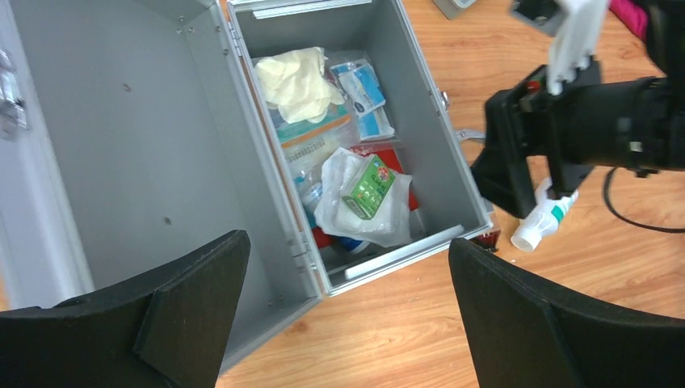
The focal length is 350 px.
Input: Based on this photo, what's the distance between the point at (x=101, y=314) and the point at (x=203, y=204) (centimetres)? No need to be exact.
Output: ~19 cm
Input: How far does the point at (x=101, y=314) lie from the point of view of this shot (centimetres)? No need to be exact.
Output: ~6 cm
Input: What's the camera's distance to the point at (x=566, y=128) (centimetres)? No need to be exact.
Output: ~24 cm
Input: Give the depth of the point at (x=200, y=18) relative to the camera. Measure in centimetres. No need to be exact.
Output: ~28 cm
